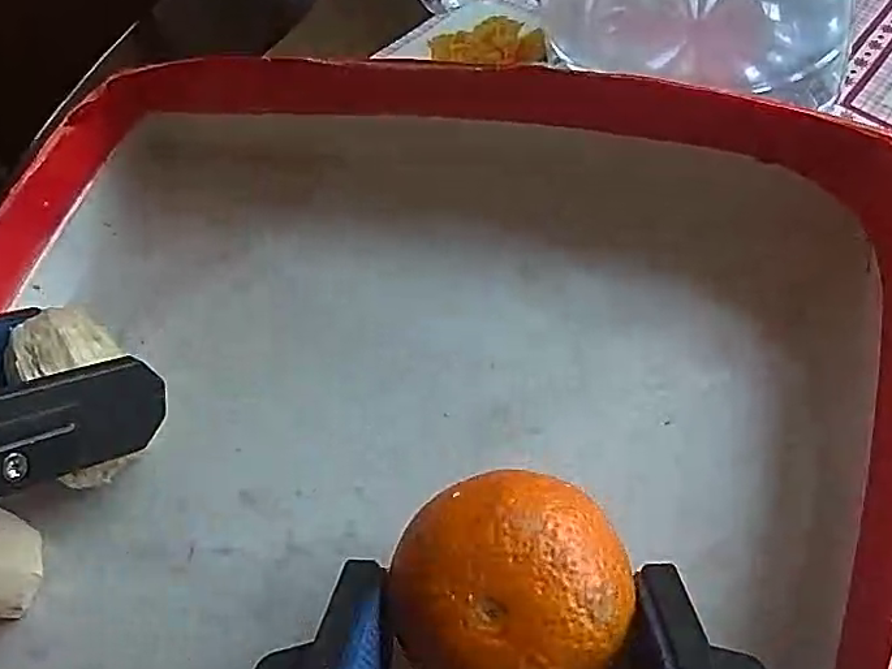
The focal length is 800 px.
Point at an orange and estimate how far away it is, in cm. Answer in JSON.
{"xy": [513, 572], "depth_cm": 10.3}
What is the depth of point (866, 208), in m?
0.138
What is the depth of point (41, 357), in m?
0.147
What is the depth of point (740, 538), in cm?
13.0
